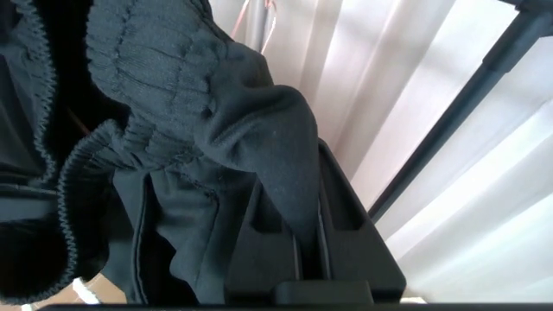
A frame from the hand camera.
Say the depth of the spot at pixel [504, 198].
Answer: 72 centimetres
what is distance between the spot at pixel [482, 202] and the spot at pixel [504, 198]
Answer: 5 centimetres
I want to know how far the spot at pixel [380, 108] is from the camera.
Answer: 75 centimetres
